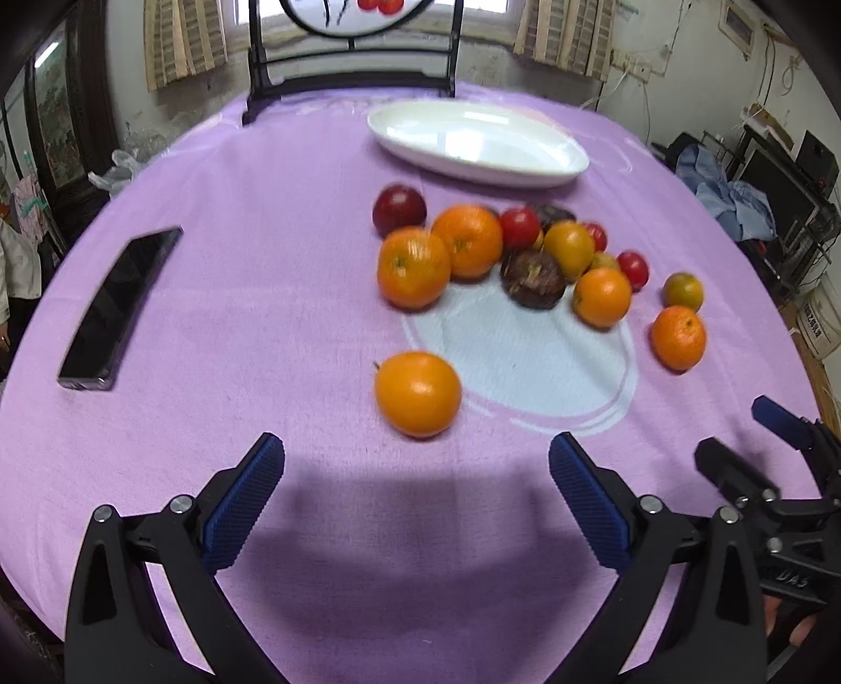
The width of the lone orange is 3 cm.
The lone orange lies at roughly 12 cm from the camera.
Judging by eye, the empty white oval plate is 22 cm from the camera.
